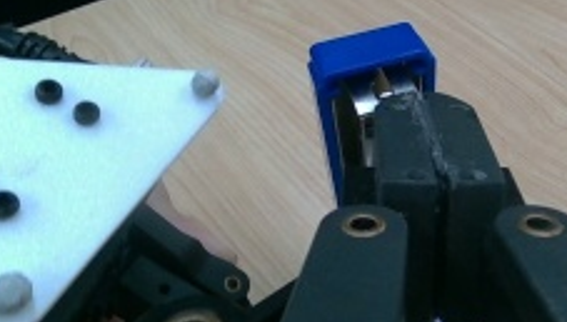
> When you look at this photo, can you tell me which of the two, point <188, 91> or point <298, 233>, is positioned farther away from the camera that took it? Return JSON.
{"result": "point <298, 233>"}
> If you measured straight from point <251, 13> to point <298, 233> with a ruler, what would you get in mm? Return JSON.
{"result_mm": 208}
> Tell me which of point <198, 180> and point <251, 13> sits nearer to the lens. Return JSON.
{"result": "point <198, 180>"}
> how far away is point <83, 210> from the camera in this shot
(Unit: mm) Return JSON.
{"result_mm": 91}
